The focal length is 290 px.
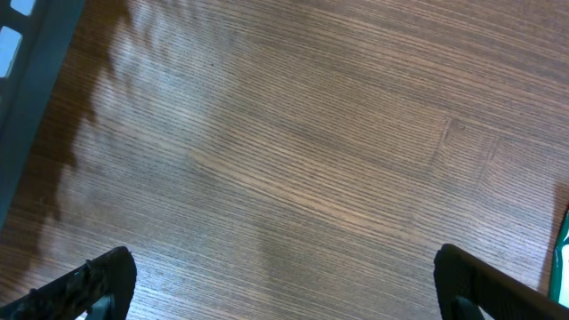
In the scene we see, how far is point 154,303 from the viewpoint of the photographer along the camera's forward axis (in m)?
0.208

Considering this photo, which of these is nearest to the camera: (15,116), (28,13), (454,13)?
(28,13)

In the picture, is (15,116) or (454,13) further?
(454,13)

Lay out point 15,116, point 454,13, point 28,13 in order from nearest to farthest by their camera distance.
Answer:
point 28,13 → point 15,116 → point 454,13

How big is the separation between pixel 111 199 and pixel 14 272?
8.9 centimetres

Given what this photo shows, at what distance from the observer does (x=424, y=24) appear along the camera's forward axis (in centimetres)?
20.4

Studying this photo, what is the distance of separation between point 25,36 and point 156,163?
100 mm

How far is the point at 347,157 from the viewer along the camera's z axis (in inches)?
8.10

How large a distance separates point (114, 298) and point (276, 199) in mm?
131

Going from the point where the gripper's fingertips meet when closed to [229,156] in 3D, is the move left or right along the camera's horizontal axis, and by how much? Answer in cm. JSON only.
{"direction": "left", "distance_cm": 3.8}

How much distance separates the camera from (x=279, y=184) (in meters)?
0.206

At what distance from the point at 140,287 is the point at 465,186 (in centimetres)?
24.5

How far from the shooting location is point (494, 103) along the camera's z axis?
204mm

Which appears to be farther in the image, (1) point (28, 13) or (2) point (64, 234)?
(2) point (64, 234)

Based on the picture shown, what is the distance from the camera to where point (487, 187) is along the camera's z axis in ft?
0.672

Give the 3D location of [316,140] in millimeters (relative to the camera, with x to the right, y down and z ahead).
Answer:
(22, -14, 206)

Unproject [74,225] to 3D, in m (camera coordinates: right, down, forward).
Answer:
(-0.153, 0.047, 0.208)

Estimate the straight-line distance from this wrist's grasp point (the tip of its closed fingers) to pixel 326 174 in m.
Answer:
0.117

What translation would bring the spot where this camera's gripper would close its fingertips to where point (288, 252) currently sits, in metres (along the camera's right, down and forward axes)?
(0.003, 0.031, 0.111)

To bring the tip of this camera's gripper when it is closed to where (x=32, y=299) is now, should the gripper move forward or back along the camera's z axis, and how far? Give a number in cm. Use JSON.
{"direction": "back", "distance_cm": 3.4}

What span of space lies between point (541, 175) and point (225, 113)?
0.758 ft

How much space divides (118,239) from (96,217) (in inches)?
0.90

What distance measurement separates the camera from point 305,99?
0.675 ft

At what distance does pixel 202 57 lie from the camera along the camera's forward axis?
8.12 inches

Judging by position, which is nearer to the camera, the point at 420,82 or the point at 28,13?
the point at 28,13

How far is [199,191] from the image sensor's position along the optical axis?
0.207 meters

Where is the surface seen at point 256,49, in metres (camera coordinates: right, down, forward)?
(-0.020, -0.080, 0.206)
